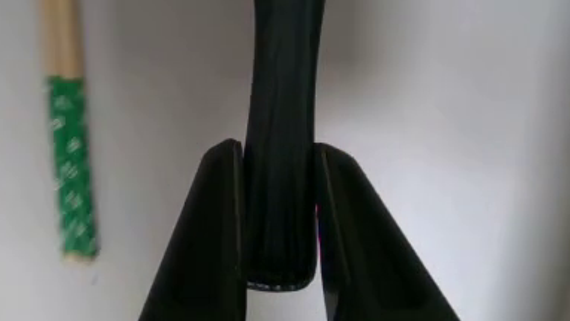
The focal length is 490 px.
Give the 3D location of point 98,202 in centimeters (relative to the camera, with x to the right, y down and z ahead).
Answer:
(-7.5, 1.7, 18.9)

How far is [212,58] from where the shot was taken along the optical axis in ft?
0.579

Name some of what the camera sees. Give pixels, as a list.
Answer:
- black handle (280, 54)

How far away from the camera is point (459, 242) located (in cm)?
19.8

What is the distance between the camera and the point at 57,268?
0.639 ft

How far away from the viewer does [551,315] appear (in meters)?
0.205

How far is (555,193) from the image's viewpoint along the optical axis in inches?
7.60

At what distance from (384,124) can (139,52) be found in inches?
3.72

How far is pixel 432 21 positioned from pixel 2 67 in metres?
0.158

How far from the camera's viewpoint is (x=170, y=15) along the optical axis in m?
0.172

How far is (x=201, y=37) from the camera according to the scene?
17.4cm

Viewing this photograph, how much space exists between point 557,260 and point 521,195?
32 mm

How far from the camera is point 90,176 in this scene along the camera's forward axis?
0.611 feet

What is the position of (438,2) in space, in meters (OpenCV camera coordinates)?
(0.052, -0.055, 0.174)

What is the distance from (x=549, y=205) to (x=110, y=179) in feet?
0.559
